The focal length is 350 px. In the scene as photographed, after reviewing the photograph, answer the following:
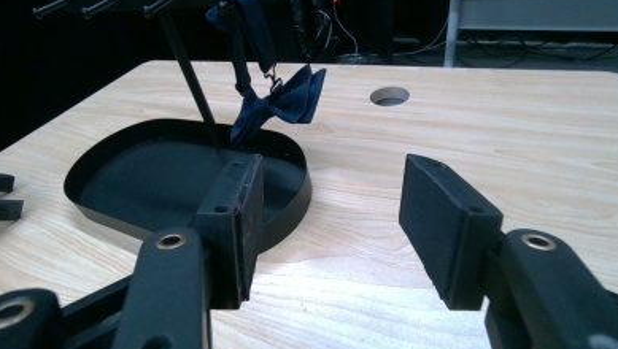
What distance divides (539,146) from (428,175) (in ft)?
1.00

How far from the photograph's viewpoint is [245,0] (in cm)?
23.6

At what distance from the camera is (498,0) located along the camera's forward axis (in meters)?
1.36

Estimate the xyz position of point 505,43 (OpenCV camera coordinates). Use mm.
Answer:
(1035, -689, 1805)

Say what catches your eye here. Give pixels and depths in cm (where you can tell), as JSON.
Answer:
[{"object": "hanging bow tie", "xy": [278, 99]}, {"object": "tray", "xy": [286, 210], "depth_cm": 28.7}]

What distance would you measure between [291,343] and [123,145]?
355 mm

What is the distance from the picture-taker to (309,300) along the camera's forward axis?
254mm

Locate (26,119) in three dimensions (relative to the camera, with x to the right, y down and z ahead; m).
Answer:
(-0.816, -0.158, 0.976)

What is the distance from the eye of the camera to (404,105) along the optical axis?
1.387 ft

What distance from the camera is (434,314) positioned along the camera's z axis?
0.23 m

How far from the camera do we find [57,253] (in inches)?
13.34

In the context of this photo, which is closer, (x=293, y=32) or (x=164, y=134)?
(x=164, y=134)

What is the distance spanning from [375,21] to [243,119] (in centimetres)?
149.2

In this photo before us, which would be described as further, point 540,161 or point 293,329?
point 540,161

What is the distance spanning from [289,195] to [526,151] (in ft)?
0.75

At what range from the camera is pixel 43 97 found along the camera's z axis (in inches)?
39.97

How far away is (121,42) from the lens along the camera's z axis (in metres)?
1.25

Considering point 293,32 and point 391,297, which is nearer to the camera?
point 391,297
